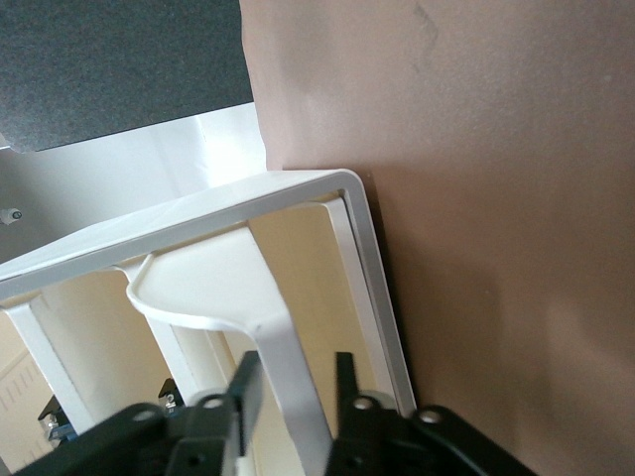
estimated depth of pixel (406, 61) (inches) = 6.9
camera depth of pixel (453, 205) (inches) = 6.9
point-to-point distance pixel (150, 255)–pixel (406, 61) (inches) = 7.0
farther from camera (pixel (501, 106) vs pixel (251, 18)) = pixel (251, 18)
more distant of pixel (366, 402) / pixel (150, 255) = pixel (150, 255)
Euclidean pixel (501, 106)–pixel (366, 402) (inches) = 4.2
sensor-to-pixel (339, 231) distance (inches) = 10.5
